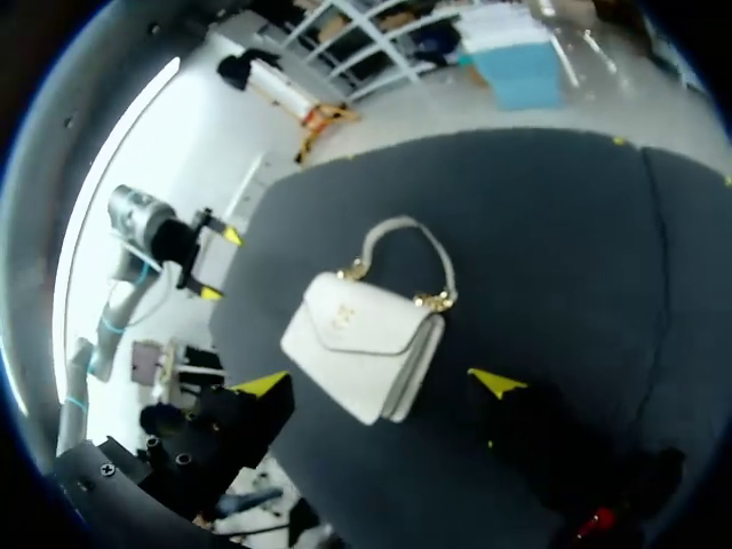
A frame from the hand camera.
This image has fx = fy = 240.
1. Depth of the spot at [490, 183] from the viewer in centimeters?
28.6 cm
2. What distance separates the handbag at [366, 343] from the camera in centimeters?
24.3 cm
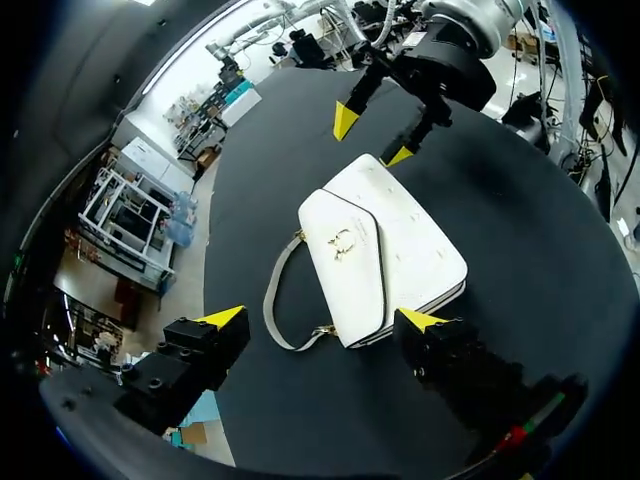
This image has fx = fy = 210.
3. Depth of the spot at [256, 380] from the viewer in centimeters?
26.1 cm
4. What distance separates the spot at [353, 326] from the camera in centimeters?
17.6 cm
